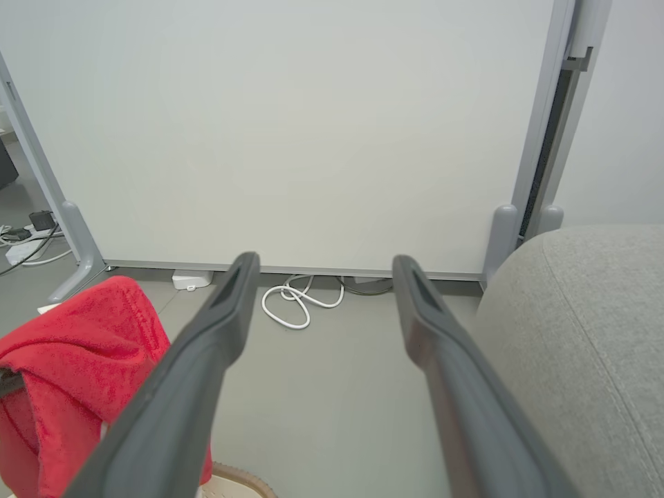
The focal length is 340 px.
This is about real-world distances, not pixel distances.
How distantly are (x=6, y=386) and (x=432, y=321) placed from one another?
25.3 centimetres

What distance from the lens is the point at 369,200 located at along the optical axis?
67.0 cm

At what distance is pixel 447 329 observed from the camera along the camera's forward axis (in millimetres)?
76

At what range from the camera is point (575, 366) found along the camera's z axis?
24.0 cm

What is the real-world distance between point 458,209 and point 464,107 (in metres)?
0.187

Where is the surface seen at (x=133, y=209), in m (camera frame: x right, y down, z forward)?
(-0.453, -0.090, 0.761)

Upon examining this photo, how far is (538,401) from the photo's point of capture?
256 mm

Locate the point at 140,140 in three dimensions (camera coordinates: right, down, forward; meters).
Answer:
(-0.383, -0.216, 0.665)

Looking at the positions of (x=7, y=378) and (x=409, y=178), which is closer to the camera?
(x=7, y=378)

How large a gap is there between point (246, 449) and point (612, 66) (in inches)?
31.87

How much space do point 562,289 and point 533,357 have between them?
66mm

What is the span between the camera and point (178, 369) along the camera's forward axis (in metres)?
0.067

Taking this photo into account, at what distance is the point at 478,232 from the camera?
67.6 cm

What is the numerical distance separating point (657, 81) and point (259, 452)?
833 millimetres

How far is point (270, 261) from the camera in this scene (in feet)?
2.578

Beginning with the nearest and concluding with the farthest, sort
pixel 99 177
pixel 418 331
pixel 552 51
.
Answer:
pixel 418 331, pixel 552 51, pixel 99 177

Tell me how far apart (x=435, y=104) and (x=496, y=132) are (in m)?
0.116

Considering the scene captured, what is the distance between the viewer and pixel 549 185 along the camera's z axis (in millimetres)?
605

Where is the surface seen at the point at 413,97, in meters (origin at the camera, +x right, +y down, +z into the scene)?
(0.133, -0.250, 0.555)

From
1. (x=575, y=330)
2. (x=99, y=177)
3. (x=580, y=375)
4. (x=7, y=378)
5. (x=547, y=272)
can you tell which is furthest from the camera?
(x=99, y=177)

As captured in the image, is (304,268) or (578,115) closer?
(578,115)

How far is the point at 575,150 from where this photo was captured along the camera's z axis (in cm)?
56.5

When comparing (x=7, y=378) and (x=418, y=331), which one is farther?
(x=7, y=378)
